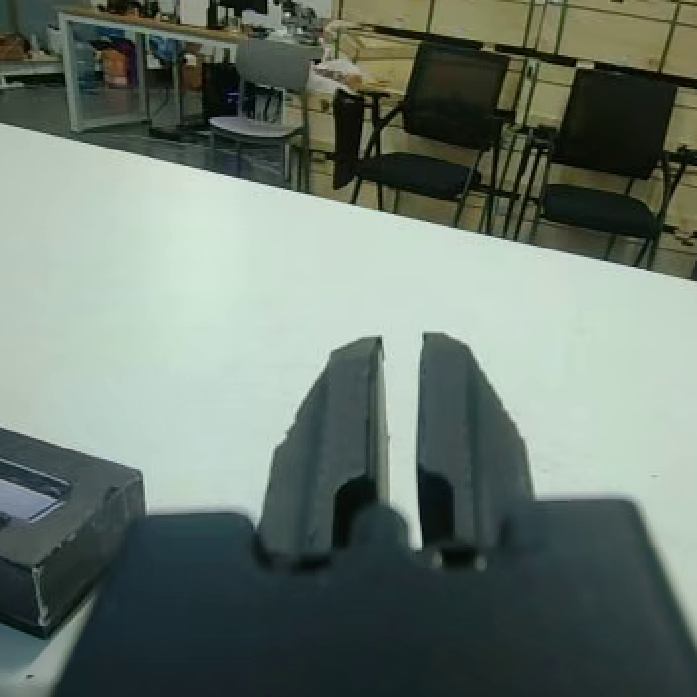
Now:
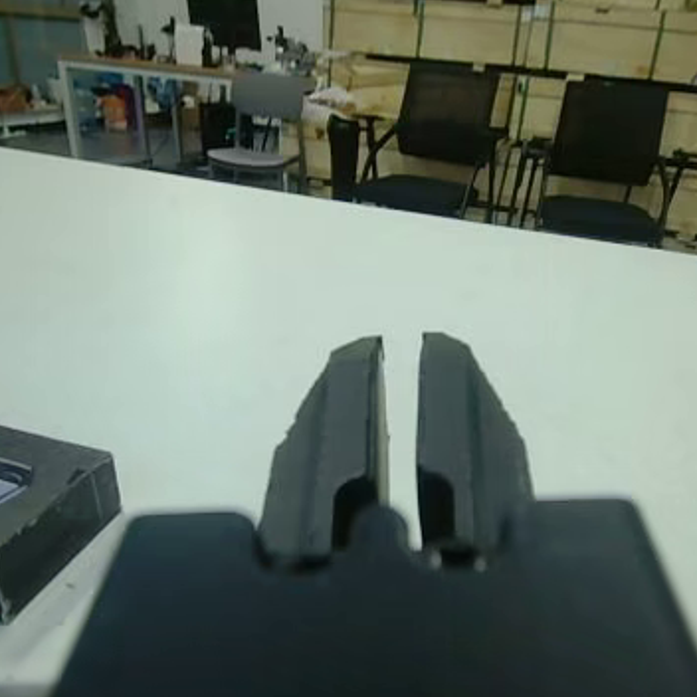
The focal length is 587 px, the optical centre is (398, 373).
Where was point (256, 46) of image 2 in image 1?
[263, 9]
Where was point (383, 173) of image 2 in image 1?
[386, 150]
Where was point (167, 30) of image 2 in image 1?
out of view
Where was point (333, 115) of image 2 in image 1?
[339, 90]
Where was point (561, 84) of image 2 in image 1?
[571, 71]
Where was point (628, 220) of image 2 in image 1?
[628, 215]
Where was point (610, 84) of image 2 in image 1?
[620, 75]
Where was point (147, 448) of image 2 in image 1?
[165, 457]
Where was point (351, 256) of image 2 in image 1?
[355, 259]
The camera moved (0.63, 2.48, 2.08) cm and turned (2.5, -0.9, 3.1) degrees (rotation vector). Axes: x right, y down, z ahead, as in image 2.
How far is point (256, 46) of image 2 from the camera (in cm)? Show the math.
In image 1: (263, 9)
Lens distortion: small
Without the rotation = (263, 9) rotated by (-2.5, 0.9, -3.1) degrees = (258, 52)
Disparity in y = 52 - 46 = 6 px, too small to triangulate
Depth by eye: about 363.7 cm
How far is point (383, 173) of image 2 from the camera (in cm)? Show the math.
In image 1: (386, 150)
Lens distortion: small
Without the rotation = (386, 150) rotated by (-2.5, 0.9, -3.1) degrees = (384, 180)
Disparity in y = 180 - 173 = 7 px, too small to triangulate
Depth by eye: about 277.2 cm
